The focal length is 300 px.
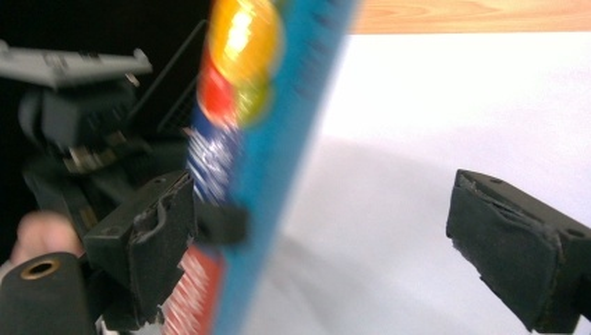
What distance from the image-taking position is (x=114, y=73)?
0.188 m

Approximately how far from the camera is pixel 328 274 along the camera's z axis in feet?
0.915

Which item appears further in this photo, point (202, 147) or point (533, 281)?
point (202, 147)

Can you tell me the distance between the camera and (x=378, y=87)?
13.88 inches

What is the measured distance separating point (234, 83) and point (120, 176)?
9.3cm

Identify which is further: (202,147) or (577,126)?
(577,126)

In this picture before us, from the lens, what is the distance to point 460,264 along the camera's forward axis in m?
0.225

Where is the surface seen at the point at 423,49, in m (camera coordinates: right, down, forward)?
(0.145, -0.133, 0.342)

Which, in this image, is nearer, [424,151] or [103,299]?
[103,299]

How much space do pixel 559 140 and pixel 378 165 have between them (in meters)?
0.140

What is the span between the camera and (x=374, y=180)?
0.298 metres

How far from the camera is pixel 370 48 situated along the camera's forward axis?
392 millimetres

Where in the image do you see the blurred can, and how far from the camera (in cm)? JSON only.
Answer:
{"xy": [272, 140], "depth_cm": 13.9}

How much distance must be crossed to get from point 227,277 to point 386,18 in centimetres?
38.5

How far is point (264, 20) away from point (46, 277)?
0.356ft

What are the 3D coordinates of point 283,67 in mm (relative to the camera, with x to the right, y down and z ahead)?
(-5, -42, 128)

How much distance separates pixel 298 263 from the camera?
0.990 feet

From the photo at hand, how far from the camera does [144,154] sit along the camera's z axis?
196 millimetres
